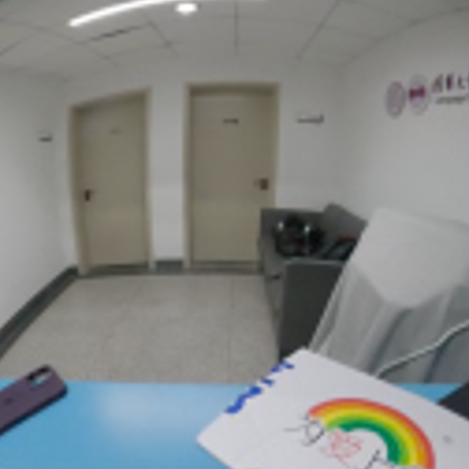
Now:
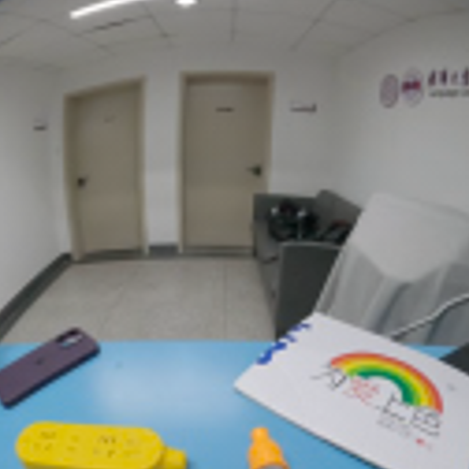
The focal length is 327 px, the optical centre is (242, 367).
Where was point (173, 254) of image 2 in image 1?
[179, 270]
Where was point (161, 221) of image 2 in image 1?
[168, 236]
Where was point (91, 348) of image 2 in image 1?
[59, 388]
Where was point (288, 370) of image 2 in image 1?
[260, 421]
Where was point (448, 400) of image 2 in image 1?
[442, 455]
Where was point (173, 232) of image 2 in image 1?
[179, 247]
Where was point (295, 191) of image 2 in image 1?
[303, 205]
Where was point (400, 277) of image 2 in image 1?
[401, 302]
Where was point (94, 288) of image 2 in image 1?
[99, 303]
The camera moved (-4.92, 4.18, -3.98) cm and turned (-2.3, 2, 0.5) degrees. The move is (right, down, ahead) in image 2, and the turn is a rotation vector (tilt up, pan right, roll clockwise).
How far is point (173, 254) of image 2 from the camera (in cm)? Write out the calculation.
Match in image 1: (179, 270)
Lens distortion: too large to triangulate
Estimated depth ≈ 326.0 cm
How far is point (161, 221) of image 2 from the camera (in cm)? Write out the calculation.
Match in image 1: (168, 236)
Lens distortion: too large to triangulate
Estimated depth ≈ 305.4 cm
